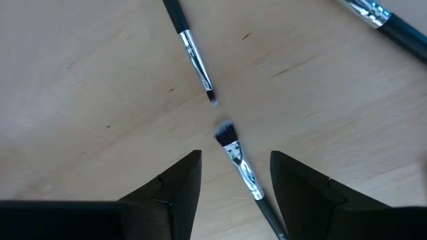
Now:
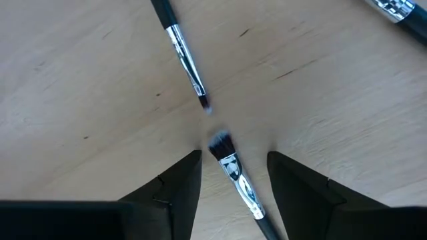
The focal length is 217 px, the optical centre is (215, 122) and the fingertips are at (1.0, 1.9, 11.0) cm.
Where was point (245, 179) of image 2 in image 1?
[246, 164]
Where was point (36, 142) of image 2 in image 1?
[67, 130]
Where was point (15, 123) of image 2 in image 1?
[49, 114]
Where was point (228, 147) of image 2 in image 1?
[231, 135]
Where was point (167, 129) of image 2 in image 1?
[180, 119]
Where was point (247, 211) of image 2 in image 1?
[248, 193]
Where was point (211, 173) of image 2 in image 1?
[217, 158]
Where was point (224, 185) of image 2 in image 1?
[228, 169]
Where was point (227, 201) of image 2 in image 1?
[230, 183]
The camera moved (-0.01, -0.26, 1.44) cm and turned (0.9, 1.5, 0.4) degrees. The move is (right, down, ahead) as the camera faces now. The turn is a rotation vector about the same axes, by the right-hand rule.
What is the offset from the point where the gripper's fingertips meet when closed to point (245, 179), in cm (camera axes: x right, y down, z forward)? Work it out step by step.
In image 1: (246, 164)
Lens distortion: small
With the camera's turn undone = (246, 164) rotated by (-0.9, -1.5, -0.4) degrees = (241, 167)
Disparity in y = 167 - 179 = -12 px
Pixels from centre = 167 - 122 = 45 px
Depth = (focal length * move down - pixels from centre * move ahead) / disparity = (217 * (-0.26) - 45 * 1.44) / (-12) = (-56.42 - 64.8) / (-12) = -121.22 / (-12) = 10.1 cm
Right of the camera = (x - centre x) * depth / focal length = (245 - 215) * 10.1 / 217 = 1.4 cm
Down from the camera = (y - centre y) * depth / focal length = (179 - 122) * 10.1 / 217 = 2.7 cm
From the fingertips = (right, down, depth) - fingertips = (1.4, 2.7, 10.1) - (1.0, 1.9, 11.0) = (0.4, 0.8, -0.9) cm
Between the fingers? yes
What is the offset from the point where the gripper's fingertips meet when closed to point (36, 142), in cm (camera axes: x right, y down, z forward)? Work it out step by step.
In image 1: (67, 130)
Lens distortion: small, but the point shifts too little to triangulate reliably
Depth by eye ~ 10.5 cm
Right of the camera = (x - centre x) * depth / focal length = (36 - 215) * 10.5 / 217 = -8.7 cm
Down from the camera = (y - centre y) * depth / focal length = (142 - 122) * 10.5 / 217 = 1.0 cm
From the fingertips = (right, down, depth) - fingertips = (-8.7, 1.0, 10.5) - (1.0, 1.9, 11.0) = (-9.7, -0.9, -0.5) cm
Between the fingers? no
